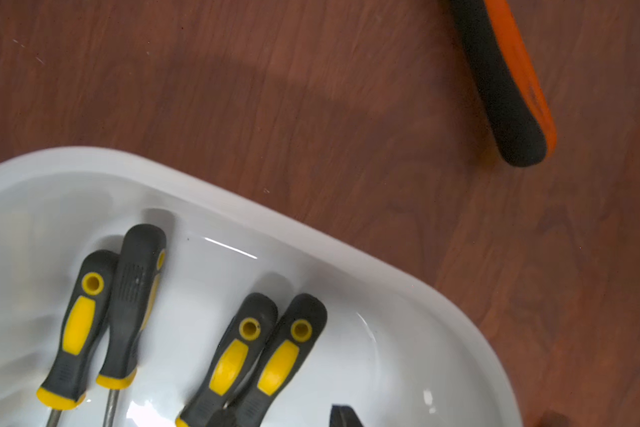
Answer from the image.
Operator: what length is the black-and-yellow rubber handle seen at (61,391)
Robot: 6.1 centimetres
